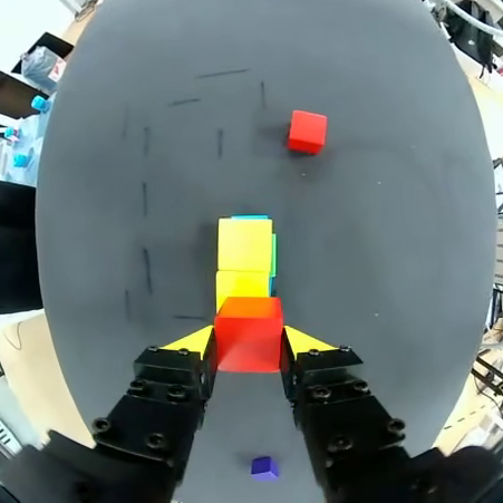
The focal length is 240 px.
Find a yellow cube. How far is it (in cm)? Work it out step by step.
Location: (244, 238)
Edge pixels: (217, 243), (271, 246)
Apparent size = sqrt((271 - 217)^2 + (246 - 243)^2) = 54 px
Actual size: about 3.0 cm
Depth = focal length * actual size / apparent size = 240 * 3.0 / 54 = 13.3 cm
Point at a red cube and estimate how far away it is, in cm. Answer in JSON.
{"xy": [309, 126], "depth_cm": 18.2}
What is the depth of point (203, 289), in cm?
22.8
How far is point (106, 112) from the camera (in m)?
0.231
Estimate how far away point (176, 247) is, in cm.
22.9
